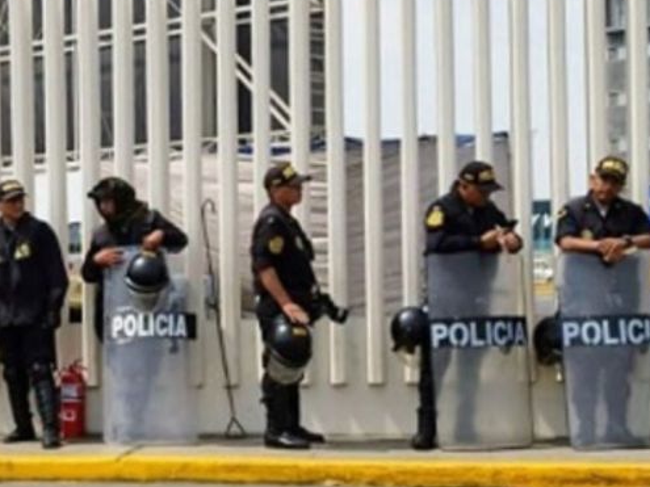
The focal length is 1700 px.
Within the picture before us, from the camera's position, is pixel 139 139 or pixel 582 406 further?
pixel 139 139

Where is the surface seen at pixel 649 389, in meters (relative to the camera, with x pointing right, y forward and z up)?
(1.98, 10.44, -0.89)

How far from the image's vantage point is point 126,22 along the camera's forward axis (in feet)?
37.7

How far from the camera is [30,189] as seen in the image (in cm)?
1169

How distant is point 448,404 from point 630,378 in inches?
44.2

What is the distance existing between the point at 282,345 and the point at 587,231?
77.9 inches

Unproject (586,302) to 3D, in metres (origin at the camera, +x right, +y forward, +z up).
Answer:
(1.59, 10.39, -0.36)

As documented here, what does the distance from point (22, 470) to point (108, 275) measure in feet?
4.62

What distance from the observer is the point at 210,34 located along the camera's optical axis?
1350 cm

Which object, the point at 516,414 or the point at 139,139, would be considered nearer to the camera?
the point at 516,414

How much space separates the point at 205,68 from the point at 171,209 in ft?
4.14

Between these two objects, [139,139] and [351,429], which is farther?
[139,139]

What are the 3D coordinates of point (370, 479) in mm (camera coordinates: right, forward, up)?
(265, 9816, -1365)

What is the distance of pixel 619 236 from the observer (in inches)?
407

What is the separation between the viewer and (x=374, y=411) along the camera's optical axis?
11202 millimetres

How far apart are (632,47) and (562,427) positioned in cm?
246

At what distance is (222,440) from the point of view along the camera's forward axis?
1123cm

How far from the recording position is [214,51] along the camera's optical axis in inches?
487

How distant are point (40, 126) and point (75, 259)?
6.76ft

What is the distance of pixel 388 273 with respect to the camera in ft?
37.4

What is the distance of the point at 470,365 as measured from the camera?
10407 millimetres
